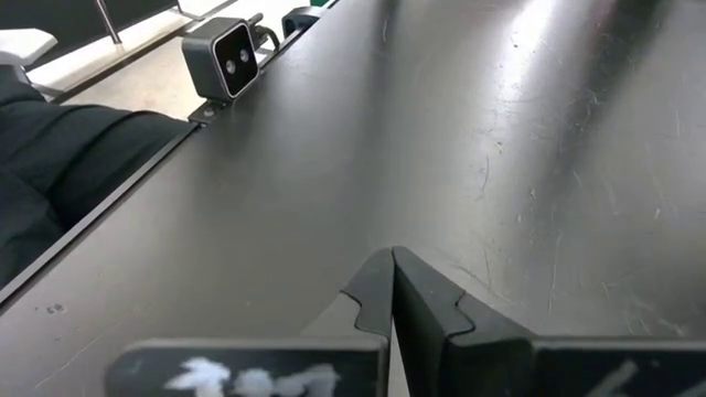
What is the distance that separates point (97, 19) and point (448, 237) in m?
2.39

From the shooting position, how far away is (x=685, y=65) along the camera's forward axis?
1.044 ft

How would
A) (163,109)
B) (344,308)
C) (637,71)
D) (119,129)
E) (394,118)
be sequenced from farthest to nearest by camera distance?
1. (163,109)
2. (119,129)
3. (637,71)
4. (394,118)
5. (344,308)

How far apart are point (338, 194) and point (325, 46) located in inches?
7.09

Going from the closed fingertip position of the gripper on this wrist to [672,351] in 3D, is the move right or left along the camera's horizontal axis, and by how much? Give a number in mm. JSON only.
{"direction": "right", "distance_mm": 21}

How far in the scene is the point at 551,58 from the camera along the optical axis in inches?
12.73

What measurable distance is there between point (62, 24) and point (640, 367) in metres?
2.41

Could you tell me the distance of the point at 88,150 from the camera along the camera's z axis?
1.672ft

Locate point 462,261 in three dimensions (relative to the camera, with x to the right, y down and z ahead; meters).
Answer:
(0.056, 0.032, 0.187)

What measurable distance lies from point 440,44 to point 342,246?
0.788ft

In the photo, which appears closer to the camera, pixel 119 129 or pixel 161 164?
pixel 161 164

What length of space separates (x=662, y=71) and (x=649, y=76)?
0.02 metres

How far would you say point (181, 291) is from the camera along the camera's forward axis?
0.567 ft

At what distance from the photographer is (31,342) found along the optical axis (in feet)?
0.52

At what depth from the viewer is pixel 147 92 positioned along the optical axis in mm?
1664

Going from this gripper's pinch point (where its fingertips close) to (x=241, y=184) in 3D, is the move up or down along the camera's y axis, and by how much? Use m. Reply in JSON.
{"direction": "up", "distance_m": 0.028}

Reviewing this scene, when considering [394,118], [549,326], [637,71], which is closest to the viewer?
[549,326]

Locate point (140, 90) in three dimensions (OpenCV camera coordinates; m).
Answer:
(-1.004, -0.510, 1.671)

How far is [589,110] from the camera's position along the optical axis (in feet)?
0.89

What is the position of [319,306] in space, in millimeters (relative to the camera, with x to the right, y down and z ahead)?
(-17, 50, 170)

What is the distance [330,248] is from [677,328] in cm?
16.8

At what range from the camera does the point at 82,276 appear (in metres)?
0.18

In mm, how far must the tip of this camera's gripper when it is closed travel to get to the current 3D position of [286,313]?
80

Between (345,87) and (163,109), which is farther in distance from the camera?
(163,109)

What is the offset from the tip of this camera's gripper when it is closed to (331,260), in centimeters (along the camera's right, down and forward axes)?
(-2.2, 1.3, 7.6)

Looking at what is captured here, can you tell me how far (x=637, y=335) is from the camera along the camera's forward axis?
6.41 inches

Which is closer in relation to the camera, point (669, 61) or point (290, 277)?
point (290, 277)
